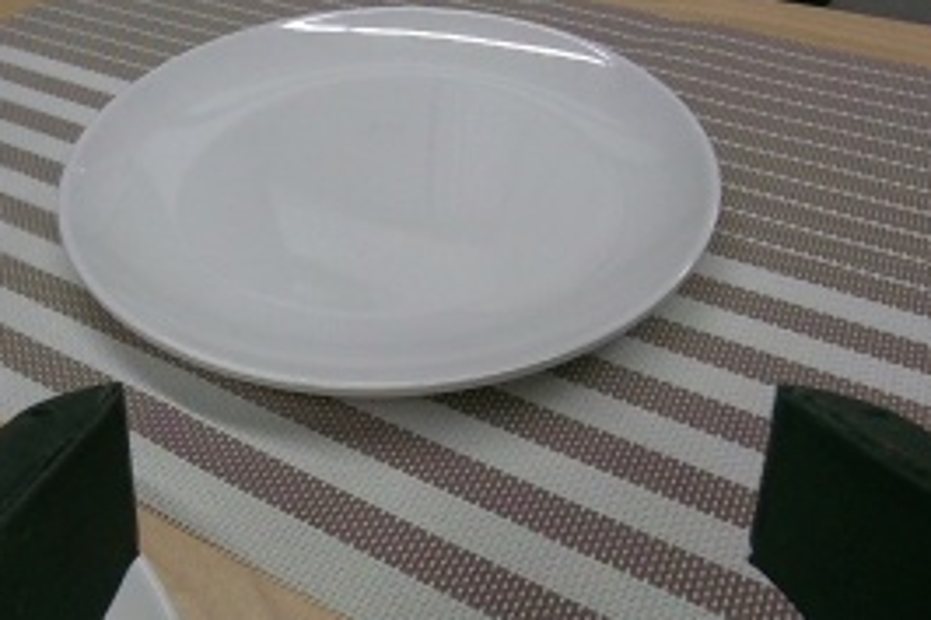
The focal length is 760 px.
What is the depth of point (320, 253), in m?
0.231
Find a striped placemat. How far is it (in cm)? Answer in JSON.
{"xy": [866, 176], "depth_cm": 25.2}
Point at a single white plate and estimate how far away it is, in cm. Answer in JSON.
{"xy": [393, 190], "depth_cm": 25.0}
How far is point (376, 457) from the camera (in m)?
0.184
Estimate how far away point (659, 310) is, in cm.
21.4
